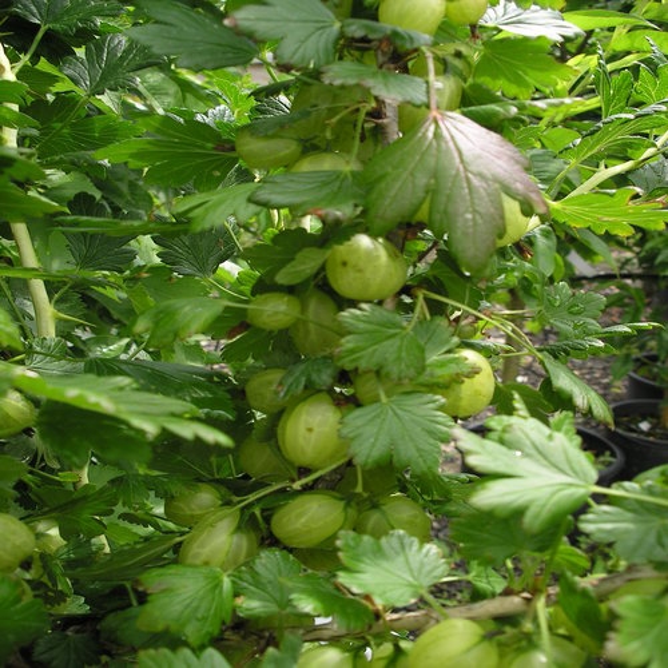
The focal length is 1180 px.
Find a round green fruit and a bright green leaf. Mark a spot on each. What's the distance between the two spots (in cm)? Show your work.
Round green fruit: at (311, 520), depth ≈ 36.1 cm
Bright green leaf: at (529, 472), depth ≈ 31.0 cm
Offset across the image ≈ 6.2 cm
Depth offset = 36.1 - 31.0 = 5.1 cm
Total distance = √(offset across the image² + depth offset²) = √(6.2² + 5.1²) = 8.0 cm
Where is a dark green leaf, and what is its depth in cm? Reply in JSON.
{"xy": [450, 185], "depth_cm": 34.1}
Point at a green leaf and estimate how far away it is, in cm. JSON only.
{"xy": [122, 402], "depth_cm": 30.5}
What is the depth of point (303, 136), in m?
0.387
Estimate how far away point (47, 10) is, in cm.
48.3
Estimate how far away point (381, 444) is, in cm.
34.5
